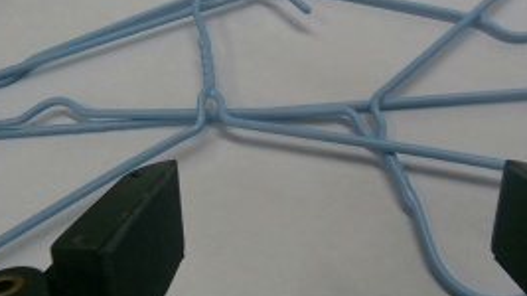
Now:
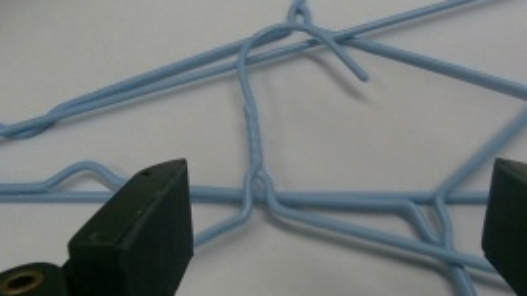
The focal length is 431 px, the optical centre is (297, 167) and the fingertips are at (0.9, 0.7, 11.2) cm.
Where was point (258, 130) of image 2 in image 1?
[212, 60]
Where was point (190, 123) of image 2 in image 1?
[152, 62]
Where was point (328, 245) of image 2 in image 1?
[274, 148]
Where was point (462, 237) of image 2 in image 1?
[396, 134]
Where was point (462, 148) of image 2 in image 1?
[396, 64]
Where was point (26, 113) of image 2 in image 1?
[1, 65]
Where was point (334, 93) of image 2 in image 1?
[283, 30]
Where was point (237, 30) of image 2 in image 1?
out of view
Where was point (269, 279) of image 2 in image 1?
[221, 179]
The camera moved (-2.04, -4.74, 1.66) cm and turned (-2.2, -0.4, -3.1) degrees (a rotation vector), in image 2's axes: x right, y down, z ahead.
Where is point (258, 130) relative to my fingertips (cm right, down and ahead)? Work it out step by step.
Same point in image 1: (212, 60)
Lens distortion: small
Corrected for the turn = (212, 60) rotated by (2.2, 0.4, 3.1) degrees = (221, 38)
Parallax in y = 38 - 130 = -92 px
Pixels from centre = 38 - 167 = -129 px
Depth = (focal length · move down - pixels from centre · move ahead) / parallax = (431 · (-4.74) - (-129) · 1.66) / (-92) = (-2042.94 - (-214.14)) / (-92) = -1828.8 / (-92) = 19.9 cm
Right of the camera = (x - centre x) · depth / focal length = (258 - 297) · 19.9 / 431 = -1.8 cm
Down from the camera = (y - centre y) · depth / focal length = (130 - 167) · 19.9 / 431 = -1.7 cm
Offset = (right, down, depth) - fingertips = (-1.8, -1.7, 19.9) - (0.9, 0.7, 11.2) = (-2.7, -2.4, 8.7) cm
Between the fingers? no
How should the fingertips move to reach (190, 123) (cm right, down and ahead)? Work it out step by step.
Same point in image 1: (152, 62)
Lens distortion: small
Corrected for the turn = (152, 62) rotated by (2.2, 0.4, 3.1) degrees = (160, 37)
Parallax in y = 37 - 123 = -86 px
Pixels from centre = 37 - 167 = -130 px
Depth = (focal length · move down - pixels from centre · move ahead) / parallax = (431 · (-4.74) - (-130) · 1.66) / (-86) = (-2042.94 - (-215.8)) / (-86) = -1827.14 / (-86) = 21.2 cm
Right of the camera = (x - centre x) · depth / focal length = (190 - 297) · 21.2 / 431 = -5.3 cm
Down from the camera = (y - centre y) · depth / focal length = (123 - 167) · 21.2 / 431 = -2.2 cm
Offset = (right, down, depth) - fingertips = (-5.3, -2.2, 21.2) - (0.9, 0.7, 11.2) = (-6.2, -2.9, 10.0) cm
Between the fingers? no
